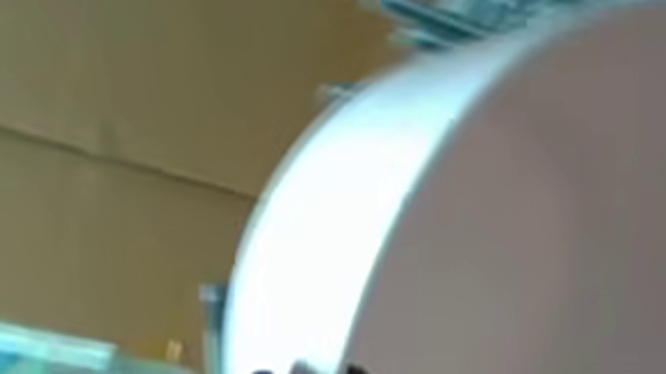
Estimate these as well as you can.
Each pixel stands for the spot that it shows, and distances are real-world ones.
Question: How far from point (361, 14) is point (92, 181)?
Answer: ~272 mm

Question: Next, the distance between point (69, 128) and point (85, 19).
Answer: ~97 mm

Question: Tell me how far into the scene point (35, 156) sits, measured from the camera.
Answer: ~616 mm

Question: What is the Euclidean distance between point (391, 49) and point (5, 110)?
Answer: ~322 mm

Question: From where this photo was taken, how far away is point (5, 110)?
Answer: ~590 mm

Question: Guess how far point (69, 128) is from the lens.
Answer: ~609 mm

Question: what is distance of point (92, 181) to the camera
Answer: ~638 mm

